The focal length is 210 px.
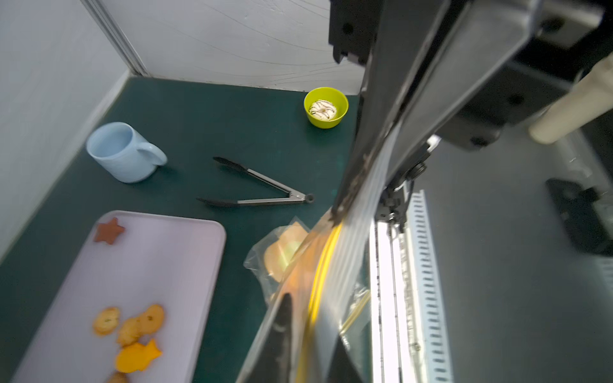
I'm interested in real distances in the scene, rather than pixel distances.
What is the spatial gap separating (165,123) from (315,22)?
17.82 inches

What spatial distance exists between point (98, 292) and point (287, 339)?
1.671 feet

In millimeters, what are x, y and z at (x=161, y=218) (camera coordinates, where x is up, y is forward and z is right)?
(-66, 453, -299)

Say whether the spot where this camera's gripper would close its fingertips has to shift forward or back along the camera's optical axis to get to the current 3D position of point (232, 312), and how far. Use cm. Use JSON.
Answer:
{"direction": "forward", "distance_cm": 28.8}

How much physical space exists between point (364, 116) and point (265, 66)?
0.635m

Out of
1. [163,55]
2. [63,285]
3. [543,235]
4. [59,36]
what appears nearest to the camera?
[63,285]

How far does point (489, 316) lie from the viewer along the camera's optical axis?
38.9 cm

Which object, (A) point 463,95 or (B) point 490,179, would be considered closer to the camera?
(A) point 463,95

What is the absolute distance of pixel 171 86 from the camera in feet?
2.069

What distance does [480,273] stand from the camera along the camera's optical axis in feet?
1.381

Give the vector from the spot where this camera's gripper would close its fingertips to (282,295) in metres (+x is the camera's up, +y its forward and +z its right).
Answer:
(0.004, 0.001, -0.009)

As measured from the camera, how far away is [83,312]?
1.240 ft

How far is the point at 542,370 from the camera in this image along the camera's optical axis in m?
0.356

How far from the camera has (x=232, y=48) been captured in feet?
1.975

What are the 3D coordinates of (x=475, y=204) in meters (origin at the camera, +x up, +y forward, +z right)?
(-0.042, 0.483, 0.388)

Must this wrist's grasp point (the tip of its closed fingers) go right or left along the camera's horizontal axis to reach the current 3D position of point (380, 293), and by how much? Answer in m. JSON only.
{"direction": "right", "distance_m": 0.144}

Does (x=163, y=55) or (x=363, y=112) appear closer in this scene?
(x=363, y=112)

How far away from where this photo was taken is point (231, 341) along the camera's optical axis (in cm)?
36.4

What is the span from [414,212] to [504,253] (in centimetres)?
18.4

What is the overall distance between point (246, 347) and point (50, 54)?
2.343 ft

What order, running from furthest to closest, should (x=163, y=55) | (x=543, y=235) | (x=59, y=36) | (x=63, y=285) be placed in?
1. (x=163, y=55)
2. (x=59, y=36)
3. (x=543, y=235)
4. (x=63, y=285)

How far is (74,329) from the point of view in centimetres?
36.7

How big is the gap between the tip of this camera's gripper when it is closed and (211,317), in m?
0.368

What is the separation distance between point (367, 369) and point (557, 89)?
41.9 cm

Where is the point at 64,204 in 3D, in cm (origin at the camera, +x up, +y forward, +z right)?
(-4.1, 46.7, -52.0)

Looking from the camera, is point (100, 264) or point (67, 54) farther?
point (67, 54)

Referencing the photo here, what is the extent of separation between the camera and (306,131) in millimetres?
564
